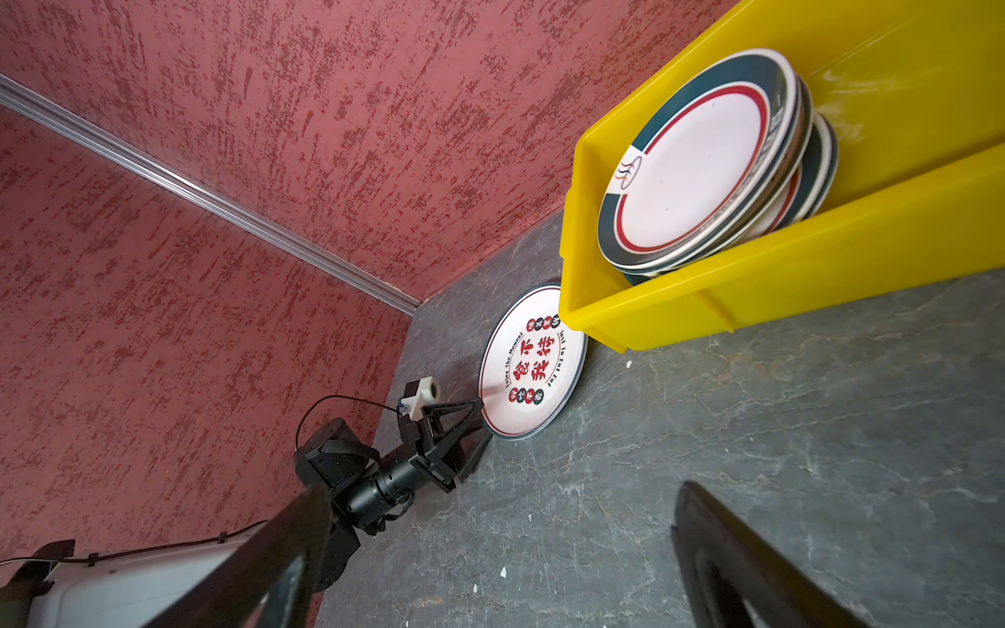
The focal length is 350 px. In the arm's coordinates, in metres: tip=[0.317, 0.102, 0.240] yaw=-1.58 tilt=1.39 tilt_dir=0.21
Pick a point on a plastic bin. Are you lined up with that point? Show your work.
Plastic bin: pixel (902, 66)
Going straight down, the gripper lands at: (805, 604)
Gap right in the picture ~ 0.235 m
Gap up in the picture ~ 0.268 m
Picture right, in the arm's axes = (cos(yaw), sin(yaw)) = (cos(-1.58), sin(-1.58)) = (-0.009, -1.000)
Picture up, in the arm's axes = (-sin(yaw), cos(yaw)) = (1.000, -0.009)
Move = gap right * picture right + gap up * picture up = 0.235 * (-0.009, -1.000) + 0.268 * (1.000, -0.009) = (0.266, -0.237) m
Target = tip + move = (0.317, 0.102) + (0.266, -0.237) = (0.583, -0.135) m
Length of the move = sqrt(0.266**2 + (-0.237)**2) = 0.356 m
Lined up (within 0.02 m)? 0.356 >= 0.02, so no
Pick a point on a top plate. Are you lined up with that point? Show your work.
Top plate: pixel (699, 160)
Going straight down, the gripper lands at: (805, 604)
Gap right in the picture ~ 0.102 m, ignoring height (the point only appears left of the landing spot because of the viewpoint)
Gap up in the picture ~ 0.261 m
Picture right, in the arm's axes = (cos(yaw), sin(yaw)) = (cos(-1.58), sin(-1.58)) = (-0.009, -1.000)
Picture up, in the arm's axes = (-sin(yaw), cos(yaw)) = (1.000, -0.009)
Move = gap right * picture right + gap up * picture up = 0.102 * (-0.009, -1.000) + 0.261 * (1.000, -0.009) = (0.260, -0.104) m
Target = tip + move = (0.317, 0.102) + (0.260, -0.104) = (0.577, -0.002) m
Length of the move = sqrt(0.260**2 + (-0.104)**2) = 0.280 m
Lined up (within 0.02 m)? 0.280 >= 0.02, so no
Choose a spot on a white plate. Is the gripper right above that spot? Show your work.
White plate: pixel (535, 354)
Going straight down, the gripper lands at: (805, 604)
Gap right in the picture ~ -0.163 m
Gap up in the picture ~ 0.266 m
Picture right, in the arm's axes = (cos(yaw), sin(yaw)) = (cos(-1.58), sin(-1.58)) = (-0.009, -1.000)
Picture up, in the arm's axes = (-sin(yaw), cos(yaw)) = (1.000, -0.009)
Move = gap right * picture right + gap up * picture up = -0.163 * (-0.009, -1.000) + 0.266 * (1.000, -0.009) = (0.267, 0.161) m
Target = tip + move = (0.317, 0.102) + (0.267, 0.161) = (0.584, 0.263) m
Length of the move = sqrt(0.267**2 + 0.161**2) = 0.312 m
Lined up (within 0.02 m)? 0.312 >= 0.02, so no
